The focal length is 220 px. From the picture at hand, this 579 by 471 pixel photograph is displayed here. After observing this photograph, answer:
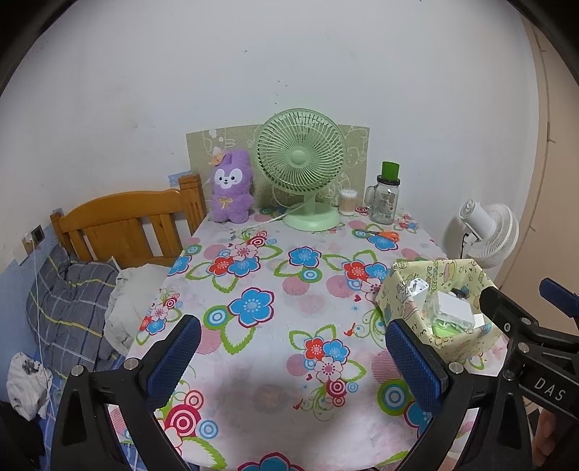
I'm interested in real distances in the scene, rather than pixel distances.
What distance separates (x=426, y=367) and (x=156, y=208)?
2.783 feet

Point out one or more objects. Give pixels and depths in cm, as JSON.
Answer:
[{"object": "green lid", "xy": [390, 171], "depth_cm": 55.2}, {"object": "wooden bed headboard", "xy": [126, 224], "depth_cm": 70.9}, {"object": "cotton-swab tub", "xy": [348, 203], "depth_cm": 66.7}, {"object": "green desk fan", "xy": [302, 170], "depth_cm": 47.6}, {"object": "purple plush", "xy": [231, 188], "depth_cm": 60.8}]

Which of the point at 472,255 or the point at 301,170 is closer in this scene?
the point at 301,170

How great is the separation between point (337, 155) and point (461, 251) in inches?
25.59

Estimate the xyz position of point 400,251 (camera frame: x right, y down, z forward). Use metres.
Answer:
(0.271, -0.004, 0.513)

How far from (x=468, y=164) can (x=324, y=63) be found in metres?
0.678

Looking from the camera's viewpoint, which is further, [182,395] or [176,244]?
[176,244]

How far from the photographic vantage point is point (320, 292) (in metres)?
0.412

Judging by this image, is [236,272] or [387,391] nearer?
[387,391]

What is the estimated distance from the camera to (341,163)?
479mm

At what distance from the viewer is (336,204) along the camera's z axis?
0.752m

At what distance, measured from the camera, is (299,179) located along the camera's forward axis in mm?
494

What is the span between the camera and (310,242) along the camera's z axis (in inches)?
21.96

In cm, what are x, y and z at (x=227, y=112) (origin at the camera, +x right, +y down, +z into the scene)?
(-19.7, -43.2, 56.3)

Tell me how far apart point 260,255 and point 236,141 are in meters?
0.385

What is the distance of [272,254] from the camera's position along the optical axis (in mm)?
517

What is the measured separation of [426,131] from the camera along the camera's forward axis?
59.3cm

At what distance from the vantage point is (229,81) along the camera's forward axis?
504mm
